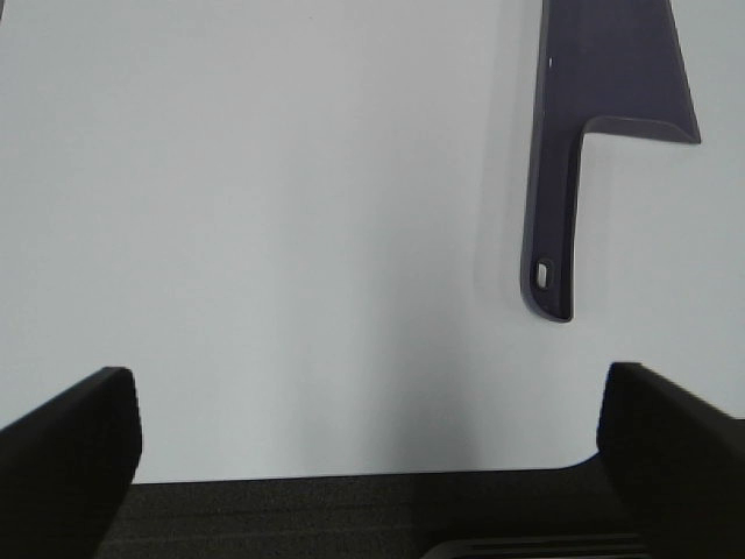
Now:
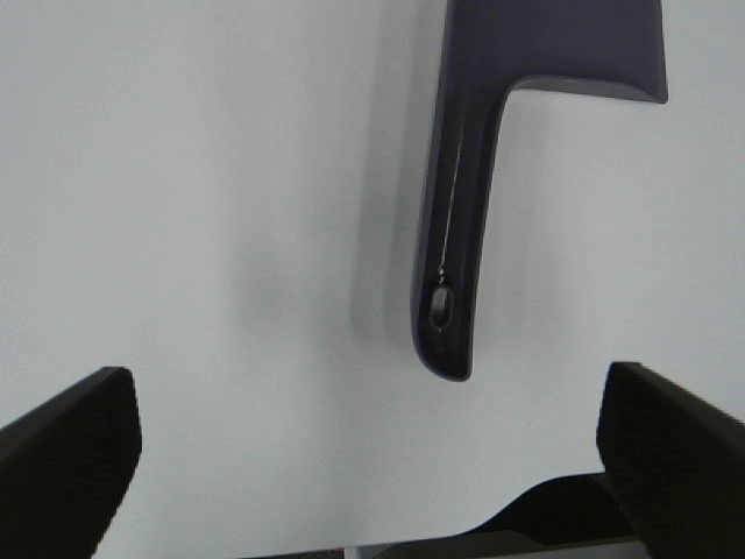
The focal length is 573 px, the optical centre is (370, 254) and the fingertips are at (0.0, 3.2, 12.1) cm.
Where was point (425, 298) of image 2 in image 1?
[533, 269]
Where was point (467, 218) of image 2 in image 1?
[561, 213]
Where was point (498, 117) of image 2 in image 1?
[579, 147]
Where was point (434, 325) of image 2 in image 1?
[540, 286]
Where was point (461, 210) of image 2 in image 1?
[556, 207]
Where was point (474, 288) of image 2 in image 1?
[570, 262]
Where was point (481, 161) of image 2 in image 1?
[568, 178]
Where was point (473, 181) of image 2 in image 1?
[562, 190]
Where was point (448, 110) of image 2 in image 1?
[542, 145]
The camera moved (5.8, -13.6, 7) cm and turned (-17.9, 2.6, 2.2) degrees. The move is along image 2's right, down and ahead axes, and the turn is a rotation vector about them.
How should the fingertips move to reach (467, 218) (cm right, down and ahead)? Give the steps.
Match in image 1: (561, 213)
Lens distortion: small
Without the rotation = (561, 213) rotated by (17.9, -2.6, -2.2) degrees = (540, 17)
Parallax in y = 17 - 218 = -201 px
Pixels from centre = 17 - 254 = -237 px
Depth = (focal length * move down - pixels from centre * move ahead) / parallax = (573 * (-13.6) - (-237) * 7) / (-201) = (-7792.8 - (-1659)) / (-201) = -6133.8 / (-201) = 30.5 cm
Right of the camera = (x - centre x) * depth / focal length = (467 - 370) * 30.5 / 573 = 5.2 cm
Down from the camera = (y - centre y) * depth / focal length = (218 - 254) * 30.5 / 573 = -1.9 cm
From the fingertips = (right, down, depth) - fingertips = (5.2, -1.9, 30.5) - (0.0, 3.2, 12.1) = (5.2, -5.1, 18.4) cm
If I closed now, would that point be between the fingertips? no
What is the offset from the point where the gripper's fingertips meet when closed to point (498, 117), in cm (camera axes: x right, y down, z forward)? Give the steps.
Match in image 1: (579, 147)
Lens distortion: small
Without the rotation = (579, 147) rotated by (17.9, -2.6, -2.2) degrees = (564, -62)
Parallax in y = -62 - 117 = -179 px
Pixels from centre = -62 - 254 = -316 px
Depth = (focal length * move down - pixels from centre * move ahead) / parallax = (573 * (-13.6) - (-316) * 7) / (-179) = (-7792.8 - (-2212)) / (-179) = -5580.8 / (-179) = 31.2 cm
Right of the camera = (x - centre x) * depth / focal length = (498 - 370) * 31.2 / 573 = 7.0 cm
Down from the camera = (y - centre y) * depth / focal length = (117 - 254) * 31.2 / 573 = -7.5 cm
From the fingertips = (right, down, depth) - fingertips = (7.0, -7.5, 31.2) - (0.0, 3.2, 12.1) = (7.0, -10.7, 19.1) cm
If I closed now, would that point be between the fingertips? no
